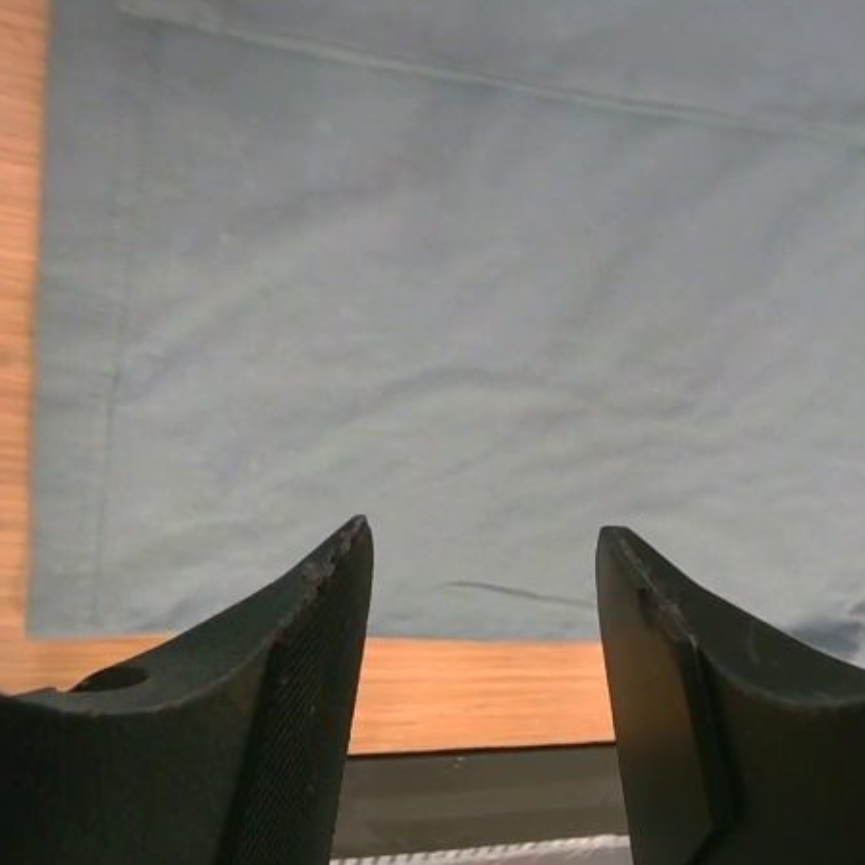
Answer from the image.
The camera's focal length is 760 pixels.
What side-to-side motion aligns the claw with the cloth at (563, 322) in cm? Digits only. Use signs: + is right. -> 2.4
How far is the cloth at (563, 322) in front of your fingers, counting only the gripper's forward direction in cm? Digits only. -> 11.5
